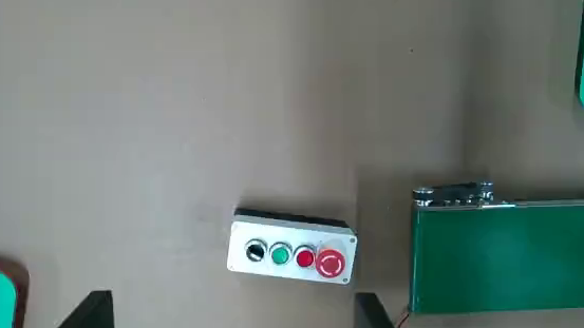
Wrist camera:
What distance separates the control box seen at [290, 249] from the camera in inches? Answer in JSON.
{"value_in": 21.6}
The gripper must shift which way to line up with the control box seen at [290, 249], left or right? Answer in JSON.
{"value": "right"}
